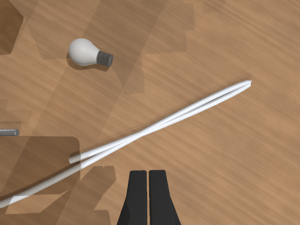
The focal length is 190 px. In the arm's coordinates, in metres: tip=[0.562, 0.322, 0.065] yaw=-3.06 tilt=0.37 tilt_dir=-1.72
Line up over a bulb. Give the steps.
Bulb: pixel (88, 53)
Where the gripper would land: (139, 161)
Gap right in the picture ≈ -0.043 m
Gap up in the picture ≈ 0.094 m
Picture right, in the arm's axes = (cos(yaw), sin(yaw)) = (cos(-3.06), sin(-3.06)) = (-0.997, -0.082)
Picture up, in the arm's axes = (-sin(yaw), cos(yaw)) = (0.082, -0.997)
Move = gap right × picture right + gap up × picture up = -0.043 × (-0.997, -0.082) + 0.094 × (0.082, -0.997) = (0.051, -0.090) m
Target = tip + move = (0.562, 0.322) + (0.051, -0.090) = (0.613, 0.232) m
Distance to move = √(0.051² + (-0.090)²) = 0.103 m
Lined up already (within 0.02 m)? 0.103 ≥ 0.02, so no
